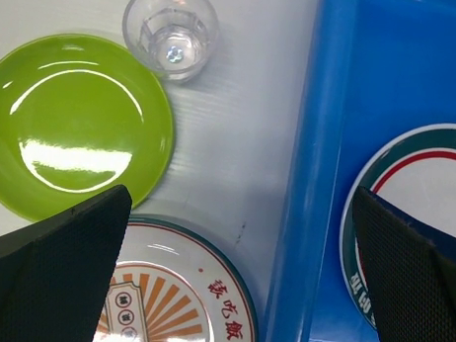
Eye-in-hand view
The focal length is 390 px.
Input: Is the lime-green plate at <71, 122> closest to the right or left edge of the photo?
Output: Left
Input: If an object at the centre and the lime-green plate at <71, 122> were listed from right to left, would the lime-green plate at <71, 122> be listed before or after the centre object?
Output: After
